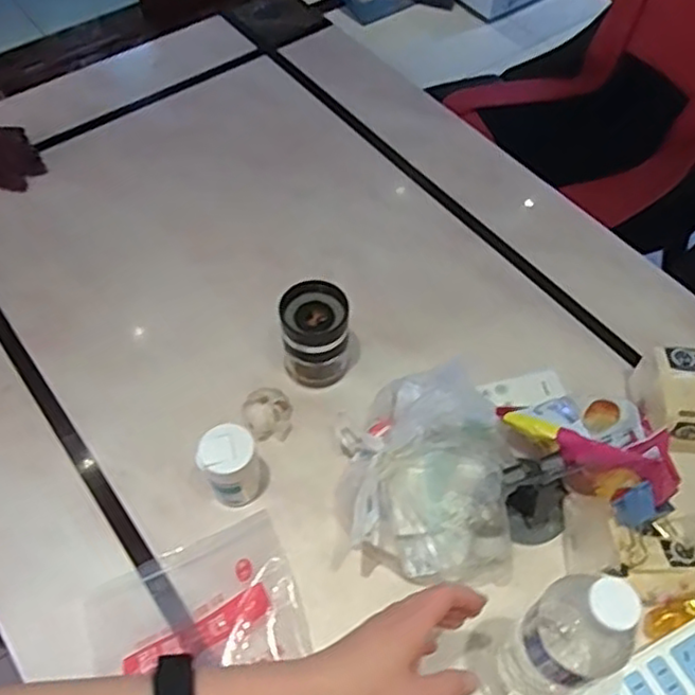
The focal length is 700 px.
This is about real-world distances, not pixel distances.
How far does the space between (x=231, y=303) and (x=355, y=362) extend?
0.173 metres

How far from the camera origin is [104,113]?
1068 millimetres

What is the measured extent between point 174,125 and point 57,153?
174 millimetres

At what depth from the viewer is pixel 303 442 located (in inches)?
29.58

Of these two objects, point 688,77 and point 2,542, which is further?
point 688,77

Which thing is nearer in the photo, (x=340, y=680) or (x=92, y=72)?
(x=340, y=680)

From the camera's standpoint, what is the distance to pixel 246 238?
920 millimetres

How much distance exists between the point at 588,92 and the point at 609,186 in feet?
0.989

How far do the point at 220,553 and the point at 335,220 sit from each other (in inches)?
18.69

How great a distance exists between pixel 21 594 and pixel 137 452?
0.552 feet

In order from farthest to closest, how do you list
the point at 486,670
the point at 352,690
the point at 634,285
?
1. the point at 634,285
2. the point at 486,670
3. the point at 352,690

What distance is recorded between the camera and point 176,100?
3.658 feet

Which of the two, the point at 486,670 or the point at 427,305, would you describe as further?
the point at 427,305

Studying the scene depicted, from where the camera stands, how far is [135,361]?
0.803 metres

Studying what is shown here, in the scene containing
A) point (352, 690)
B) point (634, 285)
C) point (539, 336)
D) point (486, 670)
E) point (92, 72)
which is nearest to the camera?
point (352, 690)

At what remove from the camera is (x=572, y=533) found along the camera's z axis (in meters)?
0.667

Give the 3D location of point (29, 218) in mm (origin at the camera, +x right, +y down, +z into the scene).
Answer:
(-416, -168, 917)

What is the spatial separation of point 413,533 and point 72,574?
12.76 inches

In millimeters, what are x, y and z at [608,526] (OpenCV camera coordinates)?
(238, 163, 640)

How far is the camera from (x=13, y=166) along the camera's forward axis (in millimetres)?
968

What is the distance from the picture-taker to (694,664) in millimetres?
596

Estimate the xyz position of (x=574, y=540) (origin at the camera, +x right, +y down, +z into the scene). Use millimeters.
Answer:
(214, 182, 661)

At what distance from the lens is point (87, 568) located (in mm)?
668
